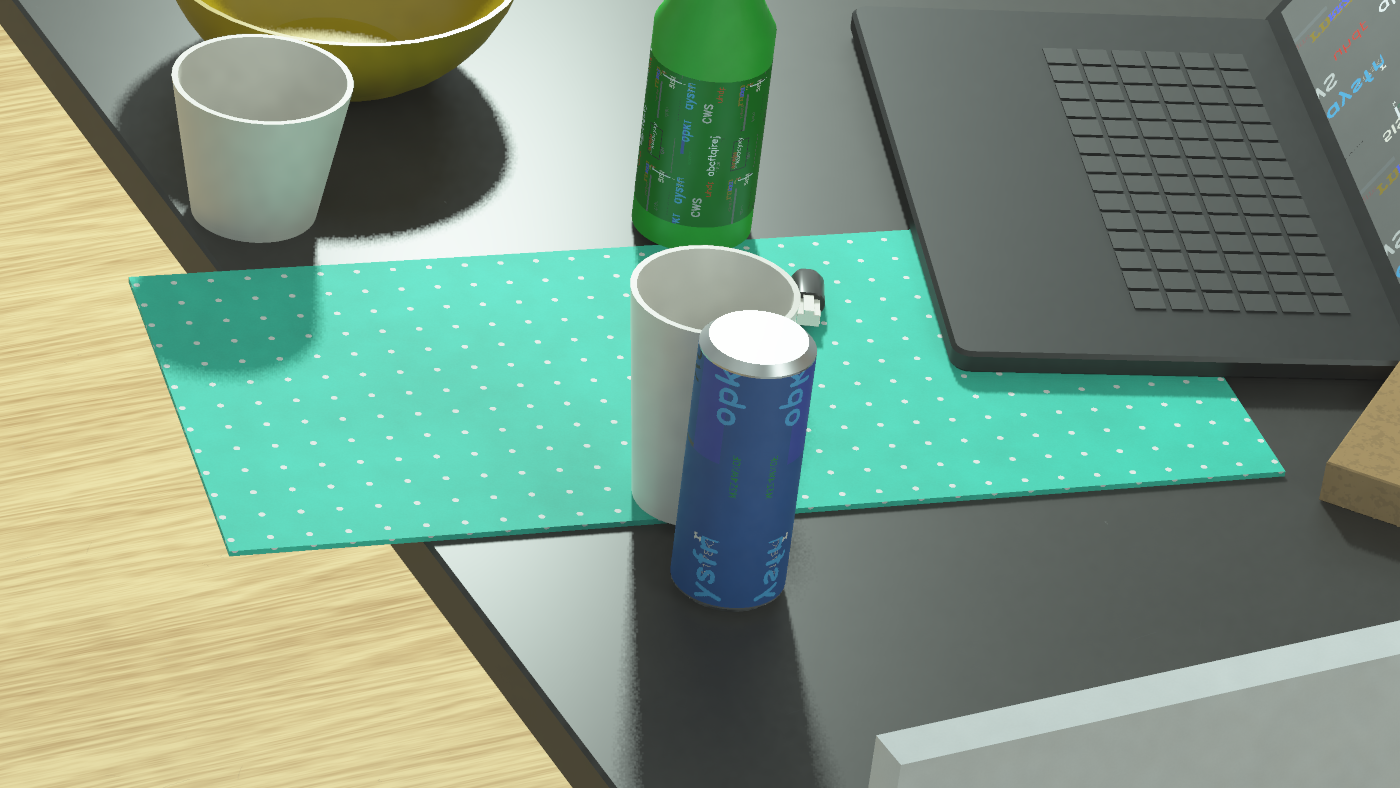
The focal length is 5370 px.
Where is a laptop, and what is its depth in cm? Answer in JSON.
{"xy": [1150, 186], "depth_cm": 278.2}
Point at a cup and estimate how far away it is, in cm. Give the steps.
Position in the image: (258, 132)
Opposite edges: (263, 34), (263, 242)
Span in the image = 242 - 34 = 208 px
Real span ≈ 10.8 cm
Depth = focal length · real span / span in the image = 5370 · 10.8 / 208 = 278.8 cm
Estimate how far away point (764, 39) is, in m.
2.65
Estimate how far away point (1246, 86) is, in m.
2.88
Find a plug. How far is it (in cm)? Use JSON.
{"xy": [809, 296], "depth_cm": 265.7}
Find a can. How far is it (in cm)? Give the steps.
Position in the image: (743, 460)
Opposite edges: (724, 610), (762, 311)
Span in the image = √((762 - 724)² + (610 - 311)²) = 301 px
Real span ≈ 14.0 cm
Depth = focal length · real span / span in the image = 5370 · 14.0 / 301 = 249.8 cm
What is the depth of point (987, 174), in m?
2.78
